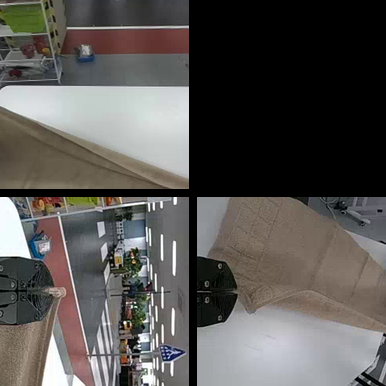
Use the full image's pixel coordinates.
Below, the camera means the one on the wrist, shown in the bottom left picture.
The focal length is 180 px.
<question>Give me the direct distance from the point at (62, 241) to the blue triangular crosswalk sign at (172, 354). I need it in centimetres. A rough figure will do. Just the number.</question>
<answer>292</answer>
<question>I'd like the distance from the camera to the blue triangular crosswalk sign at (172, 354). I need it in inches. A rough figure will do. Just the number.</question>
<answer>129</answer>
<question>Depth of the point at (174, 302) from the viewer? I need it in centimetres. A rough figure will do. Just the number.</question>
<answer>666</answer>
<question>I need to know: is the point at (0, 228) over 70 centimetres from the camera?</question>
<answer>No</answer>
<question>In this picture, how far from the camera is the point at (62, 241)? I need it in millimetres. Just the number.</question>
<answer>3021</answer>
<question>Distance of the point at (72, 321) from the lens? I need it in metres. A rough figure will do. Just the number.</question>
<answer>3.17</answer>
